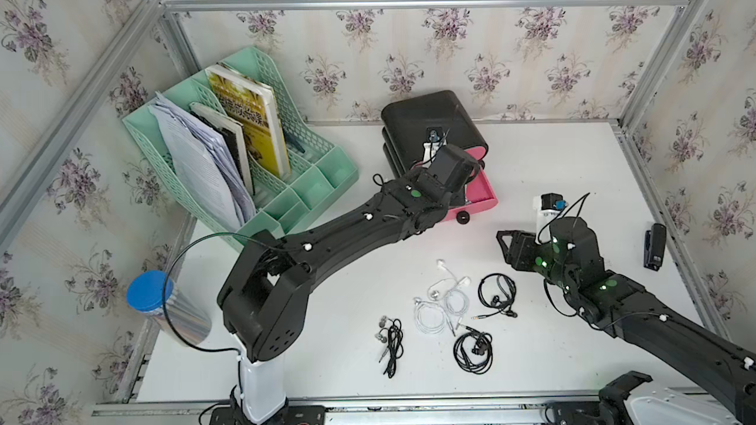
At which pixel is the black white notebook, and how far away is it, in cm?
(235, 132), 92.4 cm
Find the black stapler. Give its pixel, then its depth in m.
(654, 238), 0.956 m
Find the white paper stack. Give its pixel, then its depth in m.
(202, 155), 0.776 m
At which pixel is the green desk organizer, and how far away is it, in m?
(226, 135), 0.929 m
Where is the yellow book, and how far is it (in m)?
(253, 104), 0.928 m
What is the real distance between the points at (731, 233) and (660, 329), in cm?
51.8
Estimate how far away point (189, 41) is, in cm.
104.7
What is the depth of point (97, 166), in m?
0.790
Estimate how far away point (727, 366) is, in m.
0.464
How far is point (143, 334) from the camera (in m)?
0.905
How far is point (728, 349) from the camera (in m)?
0.482
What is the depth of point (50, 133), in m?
0.671
